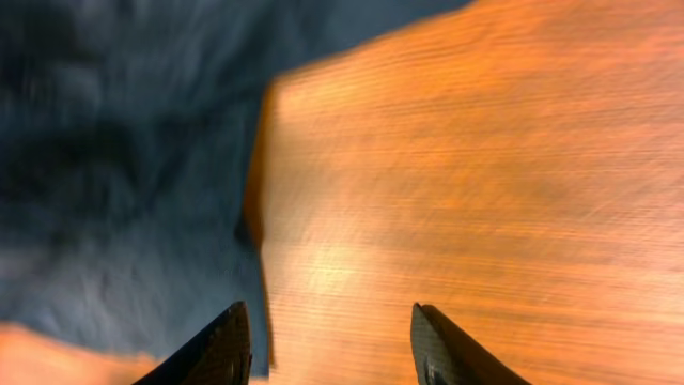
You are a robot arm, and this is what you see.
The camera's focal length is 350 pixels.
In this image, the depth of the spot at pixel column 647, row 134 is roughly 140 millimetres.
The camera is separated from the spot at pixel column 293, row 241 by 228 millimetres.
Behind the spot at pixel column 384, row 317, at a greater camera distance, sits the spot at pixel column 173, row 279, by 65 millimetres.
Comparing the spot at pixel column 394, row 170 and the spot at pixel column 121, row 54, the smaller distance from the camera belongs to the spot at pixel column 394, row 170.
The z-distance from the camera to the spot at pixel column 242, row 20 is 181 millimetres.
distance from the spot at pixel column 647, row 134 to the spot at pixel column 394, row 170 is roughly 106 millimetres
